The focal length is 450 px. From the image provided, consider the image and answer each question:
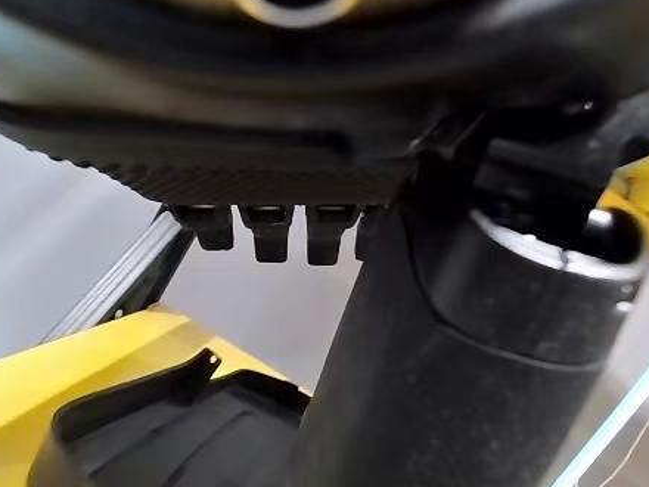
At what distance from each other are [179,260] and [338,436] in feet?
1.663

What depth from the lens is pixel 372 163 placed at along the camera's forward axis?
0.197ft

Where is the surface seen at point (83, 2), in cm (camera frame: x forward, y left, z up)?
(4.5, 2.3, 2.3)

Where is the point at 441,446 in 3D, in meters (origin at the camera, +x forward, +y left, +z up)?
(0.058, -0.016, -0.027)

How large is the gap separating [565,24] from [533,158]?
1.3 centimetres

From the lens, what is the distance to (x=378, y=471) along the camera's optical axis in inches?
2.42

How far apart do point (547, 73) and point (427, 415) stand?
0.042 metres

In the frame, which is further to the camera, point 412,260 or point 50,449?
point 50,449

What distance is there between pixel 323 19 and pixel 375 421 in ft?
0.164

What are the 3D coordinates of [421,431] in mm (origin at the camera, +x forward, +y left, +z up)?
(58, -13, -25)

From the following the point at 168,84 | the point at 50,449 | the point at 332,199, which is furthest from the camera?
the point at 50,449

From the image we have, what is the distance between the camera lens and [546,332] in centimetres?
5.3

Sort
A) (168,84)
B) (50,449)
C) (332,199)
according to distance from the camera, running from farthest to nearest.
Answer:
(50,449) > (332,199) > (168,84)

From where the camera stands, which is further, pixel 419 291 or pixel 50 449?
pixel 50 449

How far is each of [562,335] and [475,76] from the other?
3.1cm

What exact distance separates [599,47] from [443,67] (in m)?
0.015

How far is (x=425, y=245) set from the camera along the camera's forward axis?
0.190ft

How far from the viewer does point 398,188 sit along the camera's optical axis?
0.068m

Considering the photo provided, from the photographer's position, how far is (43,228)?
34.10 inches

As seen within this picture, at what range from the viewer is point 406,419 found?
2.32 inches

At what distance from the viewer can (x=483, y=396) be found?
55 mm

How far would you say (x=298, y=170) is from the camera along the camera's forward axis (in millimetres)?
65
